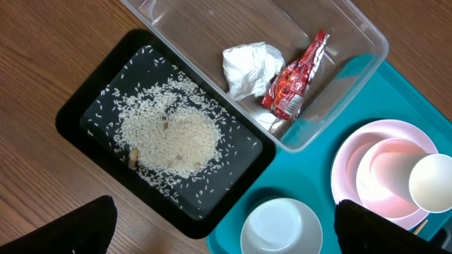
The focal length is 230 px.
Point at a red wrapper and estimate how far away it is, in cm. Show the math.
Location: (283, 99)
Edges: (275, 115), (323, 31)
Size in pixels = sqrt((323 - 275)^2 + (115 - 31)^2) = 97 px
Real size: about 13.3 cm
Distance from the camera = focal length * real size / size in pixels = 230 * 13.3 / 97 = 31.5 cm
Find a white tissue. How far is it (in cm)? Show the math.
Location: (253, 61)
Edges: (224, 75), (284, 63)
Size in pixels = sqrt((284 - 224)^2 + (75 - 63)^2) = 61 px
Real size: about 8.6 cm
Distance from the camera = focal length * real size / size in pixels = 230 * 8.6 / 61 = 32.4 cm
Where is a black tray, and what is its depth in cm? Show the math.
Location: (80, 109)
Edges: (93, 72), (238, 198)
Size in pixels = sqrt((238 - 93)^2 + (198 - 72)^2) = 192 px
Real size: about 27.8 cm
Distance from the camera = focal length * real size / size in pixels = 230 * 27.8 / 192 = 33.3 cm
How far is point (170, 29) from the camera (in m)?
0.351
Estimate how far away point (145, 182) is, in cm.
35.8
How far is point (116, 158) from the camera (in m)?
0.354
